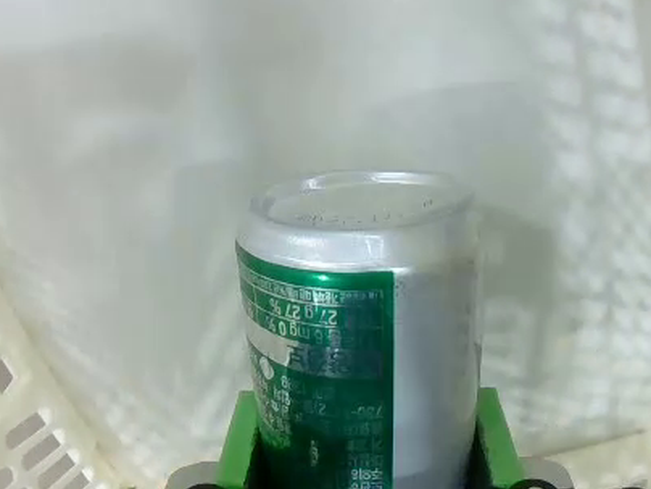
Question: Point (121, 99) or the green can located at (348, 342), which one's closer? Tell me briefly.
Answer: The green can located at (348, 342), it seems.

Question: Where along the depth axis is point (123, 320), counting from the camera? Tell me briefly.
Answer: It's 0.195 metres away.

Question: Point (160, 271) and point (245, 455): which one is nearer to the camera? Tell me briefly.
Answer: Point (245, 455) is closest.

Question: Need the farther of point (97, 154) and point (616, 451) from the camera. Tell me briefly.
Answer: Point (616, 451) is the more distant one.

Question: For the log: distance between point (123, 320) and the green can located at (348, 342)? Tell me briefly.
Answer: Roughly 0.121 metres.

Question: So how far is point (160, 271) from point (245, 455)? Tell me briefly.
Answer: Looks like 0.086 metres.

